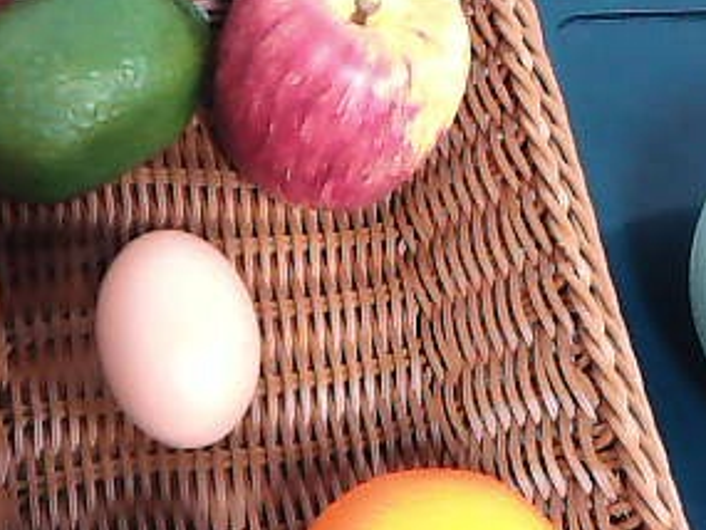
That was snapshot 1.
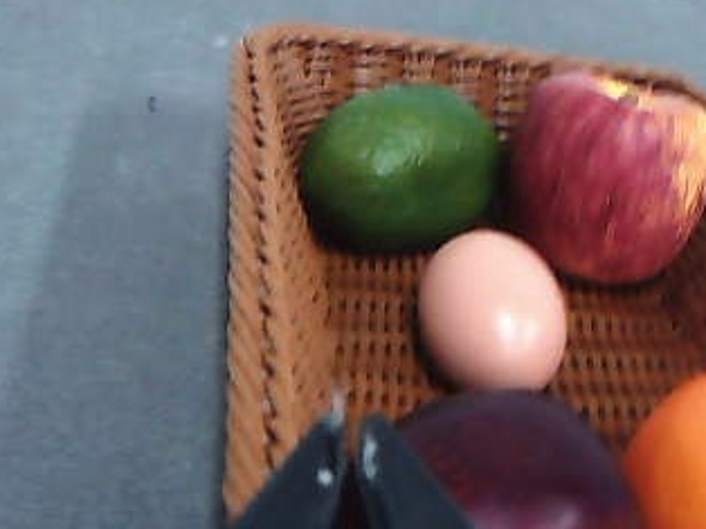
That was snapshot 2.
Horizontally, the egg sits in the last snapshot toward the right.
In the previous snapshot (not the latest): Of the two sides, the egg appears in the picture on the left.
